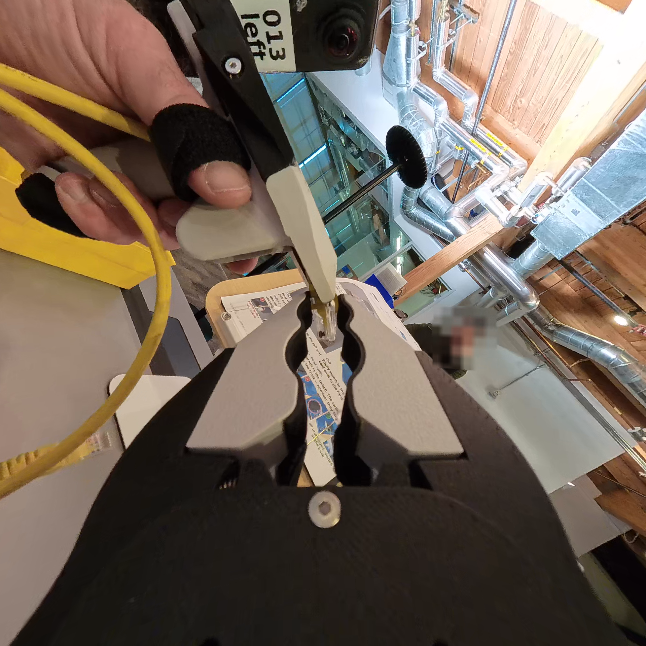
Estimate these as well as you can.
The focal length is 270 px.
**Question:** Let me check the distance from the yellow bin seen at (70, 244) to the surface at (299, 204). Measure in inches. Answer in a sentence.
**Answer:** The distance is about 17.4 inches.

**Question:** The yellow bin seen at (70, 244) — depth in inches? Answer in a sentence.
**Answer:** Its depth is about 14.9 inches.

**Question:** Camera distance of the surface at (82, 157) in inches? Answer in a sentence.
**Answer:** It's 4.0 inches away.

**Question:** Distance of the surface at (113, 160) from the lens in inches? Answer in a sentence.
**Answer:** Its depth is about 4.8 inches.

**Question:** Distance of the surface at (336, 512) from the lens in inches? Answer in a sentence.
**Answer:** I'd say 2.0 inches.

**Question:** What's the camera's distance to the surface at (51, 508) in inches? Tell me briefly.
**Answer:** Estimated at 9.6 inches.

